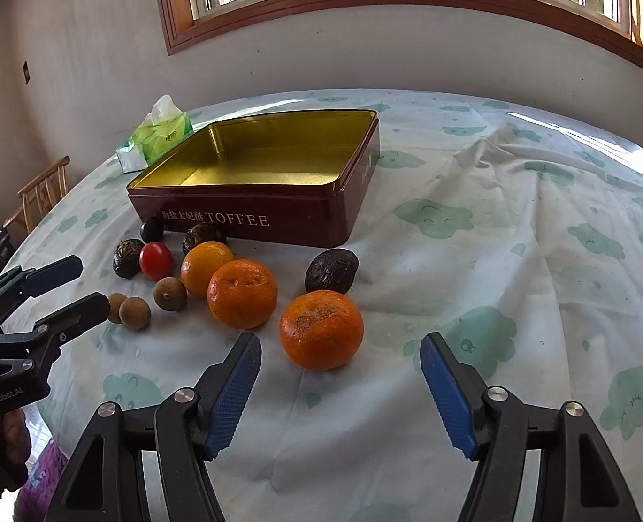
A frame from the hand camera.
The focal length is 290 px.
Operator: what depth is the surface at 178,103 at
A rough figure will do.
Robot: about 871 mm
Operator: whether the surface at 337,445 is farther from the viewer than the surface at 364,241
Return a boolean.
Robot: false
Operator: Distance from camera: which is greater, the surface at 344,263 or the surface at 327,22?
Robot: the surface at 327,22
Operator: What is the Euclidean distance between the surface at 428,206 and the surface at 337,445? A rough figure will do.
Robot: about 192 mm
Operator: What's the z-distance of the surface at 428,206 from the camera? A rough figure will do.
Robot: about 227 mm
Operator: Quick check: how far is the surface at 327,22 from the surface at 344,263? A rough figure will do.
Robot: about 729 mm
